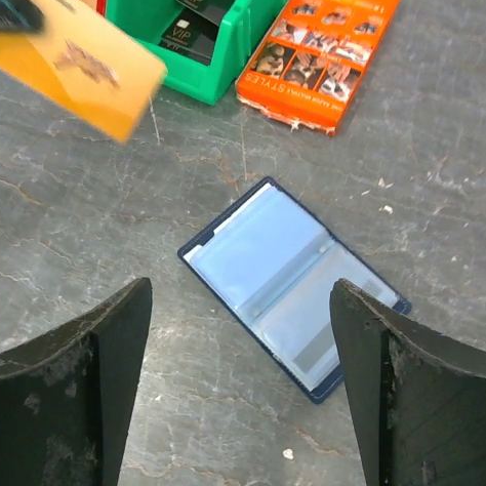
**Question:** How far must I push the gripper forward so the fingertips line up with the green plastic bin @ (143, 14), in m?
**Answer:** The green plastic bin @ (143, 14) is 0.326 meters ahead.

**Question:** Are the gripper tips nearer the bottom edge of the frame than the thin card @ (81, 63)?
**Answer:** Yes.

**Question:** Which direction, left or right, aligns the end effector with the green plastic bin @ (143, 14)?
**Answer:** Looks like left.

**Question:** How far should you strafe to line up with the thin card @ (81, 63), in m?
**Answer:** That's 0.083 meters left.

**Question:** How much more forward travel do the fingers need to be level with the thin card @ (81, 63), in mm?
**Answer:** Estimated 127 millimeters.

